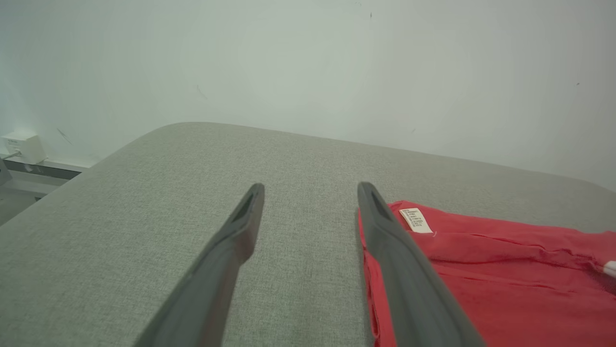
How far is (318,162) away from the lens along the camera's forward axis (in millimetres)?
367

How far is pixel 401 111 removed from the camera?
0.613 metres

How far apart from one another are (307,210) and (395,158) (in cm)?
23.8

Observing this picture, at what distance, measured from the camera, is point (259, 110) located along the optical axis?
62.8 centimetres

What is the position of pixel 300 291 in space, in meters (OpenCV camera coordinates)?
(-0.007, 0.091, 0.196)

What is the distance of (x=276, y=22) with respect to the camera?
52.3 centimetres

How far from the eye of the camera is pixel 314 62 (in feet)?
1.849

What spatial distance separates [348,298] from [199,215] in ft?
0.558

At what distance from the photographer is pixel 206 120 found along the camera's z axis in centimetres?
64.7

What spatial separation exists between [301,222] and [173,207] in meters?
0.141

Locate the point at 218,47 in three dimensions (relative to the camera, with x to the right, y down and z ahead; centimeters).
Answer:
(-21.5, -32.7, 55.3)

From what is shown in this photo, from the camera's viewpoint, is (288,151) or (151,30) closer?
(288,151)

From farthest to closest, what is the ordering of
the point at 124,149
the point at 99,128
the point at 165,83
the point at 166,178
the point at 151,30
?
the point at 99,128, the point at 165,83, the point at 151,30, the point at 124,149, the point at 166,178

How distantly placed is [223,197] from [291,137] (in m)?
0.223

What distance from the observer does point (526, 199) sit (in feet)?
1.179

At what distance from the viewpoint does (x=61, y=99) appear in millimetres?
632

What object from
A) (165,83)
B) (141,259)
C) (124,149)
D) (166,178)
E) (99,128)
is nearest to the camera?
(141,259)

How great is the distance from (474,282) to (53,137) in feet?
3.603

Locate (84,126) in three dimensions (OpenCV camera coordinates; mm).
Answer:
(-672, -170, 672)

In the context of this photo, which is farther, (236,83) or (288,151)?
(236,83)

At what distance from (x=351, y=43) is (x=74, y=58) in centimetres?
71.2

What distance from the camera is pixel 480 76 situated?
560mm

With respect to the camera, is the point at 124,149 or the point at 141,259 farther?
the point at 124,149
